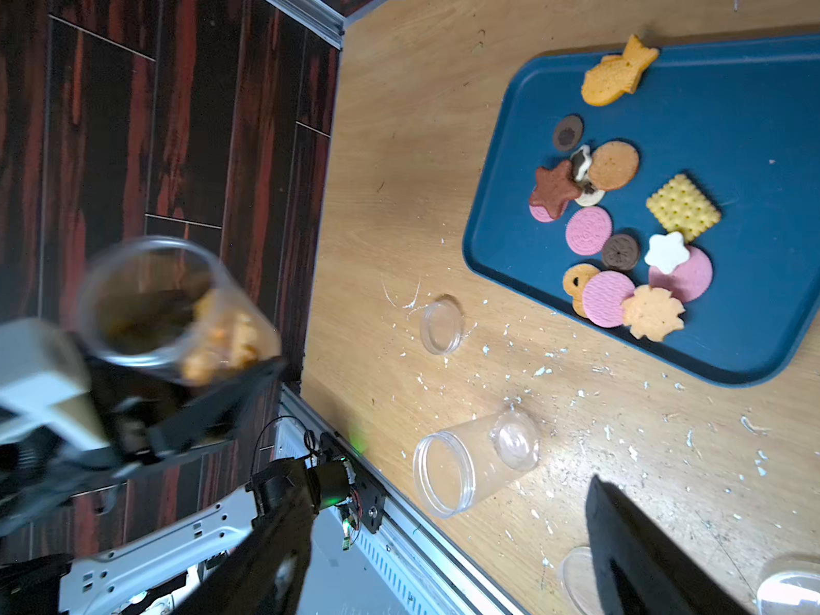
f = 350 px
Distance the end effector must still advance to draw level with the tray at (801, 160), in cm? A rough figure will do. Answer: 19 centimeters
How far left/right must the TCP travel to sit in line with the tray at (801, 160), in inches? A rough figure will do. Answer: 9 inches to the right
